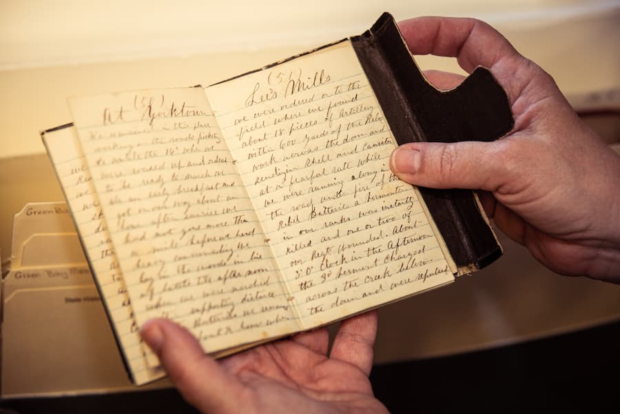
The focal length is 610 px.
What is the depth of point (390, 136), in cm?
31.4
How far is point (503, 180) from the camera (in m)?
0.298
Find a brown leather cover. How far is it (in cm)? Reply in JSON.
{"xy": [437, 125], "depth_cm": 31.0}
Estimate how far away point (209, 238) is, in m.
0.279
